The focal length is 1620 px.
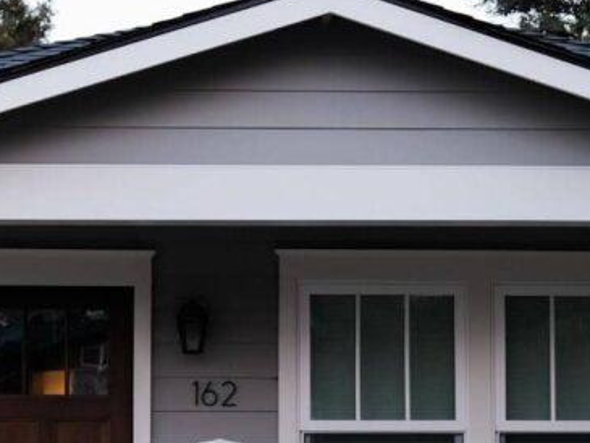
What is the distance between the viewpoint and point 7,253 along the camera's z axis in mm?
8061

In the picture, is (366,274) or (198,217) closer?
(198,217)

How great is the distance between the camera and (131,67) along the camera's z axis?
669cm

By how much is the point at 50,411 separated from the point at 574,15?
1954 centimetres

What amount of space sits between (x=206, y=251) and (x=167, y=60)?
5.38ft

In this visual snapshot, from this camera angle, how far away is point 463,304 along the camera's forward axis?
26.5ft

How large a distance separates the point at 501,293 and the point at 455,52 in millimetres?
1754

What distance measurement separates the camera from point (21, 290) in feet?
26.6

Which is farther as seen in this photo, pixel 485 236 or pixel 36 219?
pixel 485 236

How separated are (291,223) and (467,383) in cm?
156

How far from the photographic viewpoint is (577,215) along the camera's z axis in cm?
692

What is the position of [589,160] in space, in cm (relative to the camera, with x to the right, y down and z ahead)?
(125, -26, 693)

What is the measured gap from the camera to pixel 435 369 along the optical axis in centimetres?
805

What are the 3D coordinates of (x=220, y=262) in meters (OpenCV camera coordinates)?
(-0.37, 0.21, 8.13)

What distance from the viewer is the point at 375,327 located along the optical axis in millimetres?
8098

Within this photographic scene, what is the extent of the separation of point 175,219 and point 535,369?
7.28 feet

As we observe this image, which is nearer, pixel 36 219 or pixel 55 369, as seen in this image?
pixel 36 219

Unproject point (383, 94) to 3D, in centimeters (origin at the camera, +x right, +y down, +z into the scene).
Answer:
(38, -54, 696)

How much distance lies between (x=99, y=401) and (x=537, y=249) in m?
2.32

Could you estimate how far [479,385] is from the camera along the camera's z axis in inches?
315

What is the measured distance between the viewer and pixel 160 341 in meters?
8.06
